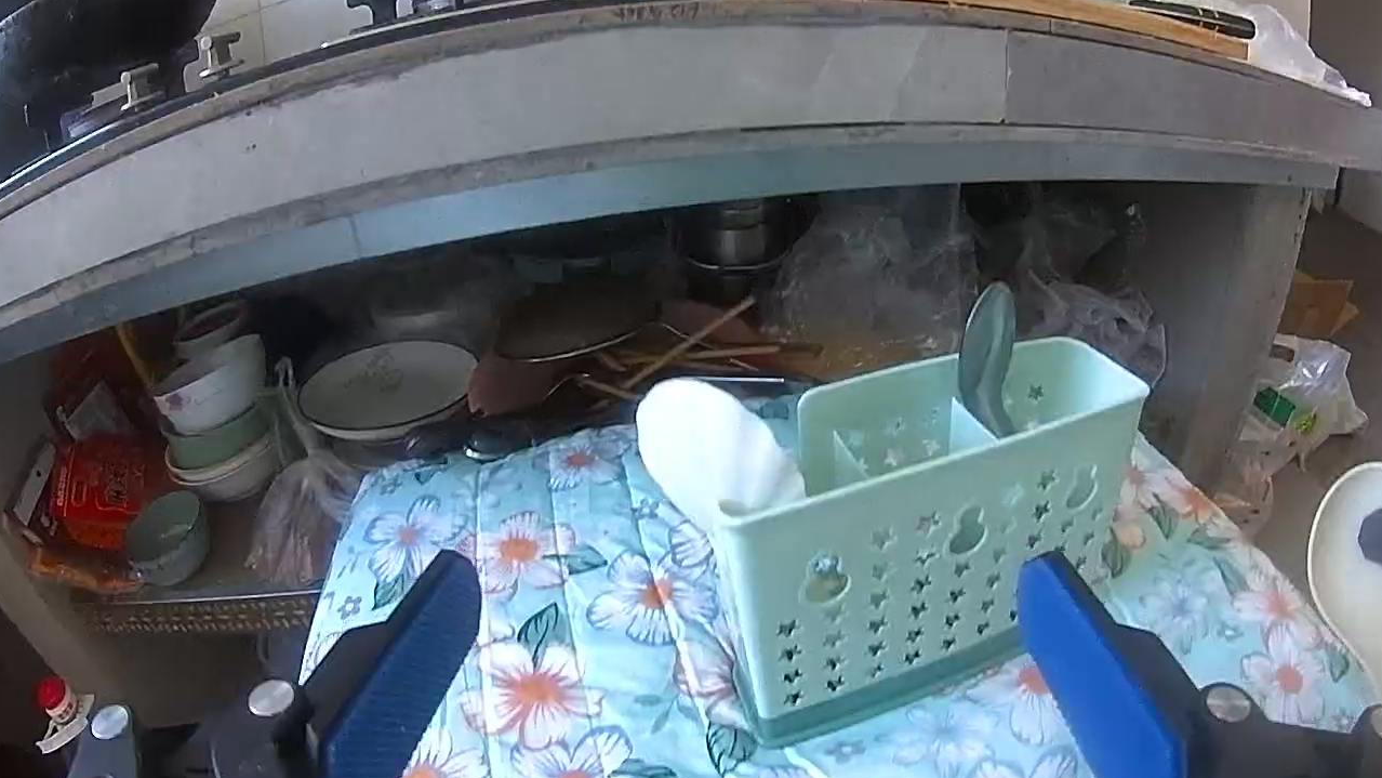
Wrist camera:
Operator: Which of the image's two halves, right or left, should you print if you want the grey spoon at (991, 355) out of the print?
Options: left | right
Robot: left
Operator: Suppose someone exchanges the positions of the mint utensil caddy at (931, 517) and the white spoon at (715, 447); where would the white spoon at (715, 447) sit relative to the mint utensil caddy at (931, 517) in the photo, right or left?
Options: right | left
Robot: right
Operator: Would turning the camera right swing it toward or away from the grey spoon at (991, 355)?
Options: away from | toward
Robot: toward
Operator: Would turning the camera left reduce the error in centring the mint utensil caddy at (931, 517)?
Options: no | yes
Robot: no
